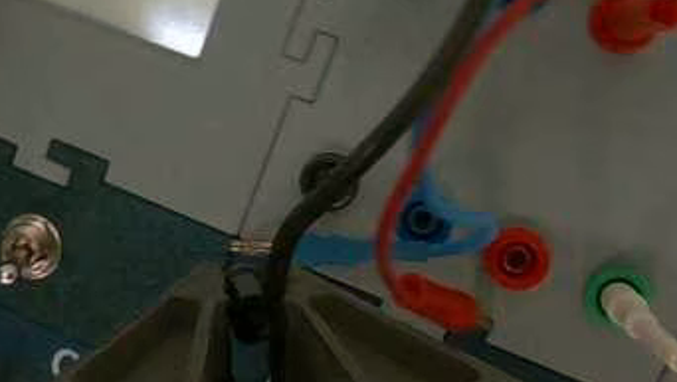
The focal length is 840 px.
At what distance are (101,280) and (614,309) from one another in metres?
0.119

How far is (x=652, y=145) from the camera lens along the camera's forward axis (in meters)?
0.196

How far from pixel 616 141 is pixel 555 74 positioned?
2.0 cm

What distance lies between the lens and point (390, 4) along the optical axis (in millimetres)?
195

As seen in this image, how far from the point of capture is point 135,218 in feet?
0.681

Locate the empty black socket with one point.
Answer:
(331, 175)

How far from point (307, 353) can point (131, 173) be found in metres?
0.113

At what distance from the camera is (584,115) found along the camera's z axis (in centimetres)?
19.6

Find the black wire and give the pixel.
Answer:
[446,52]

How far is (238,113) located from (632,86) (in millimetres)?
87

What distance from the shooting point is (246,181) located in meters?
0.204

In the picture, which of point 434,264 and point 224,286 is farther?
point 434,264

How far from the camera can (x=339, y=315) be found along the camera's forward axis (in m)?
0.113

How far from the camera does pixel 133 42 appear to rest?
201 millimetres

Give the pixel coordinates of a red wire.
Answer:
(515,14)

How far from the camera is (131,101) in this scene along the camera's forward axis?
20.3 centimetres

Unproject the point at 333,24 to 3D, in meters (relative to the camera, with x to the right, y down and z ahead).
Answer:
(-0.002, -0.039, 0.197)

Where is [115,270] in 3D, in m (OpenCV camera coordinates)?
(-0.057, 0.020, 0.210)
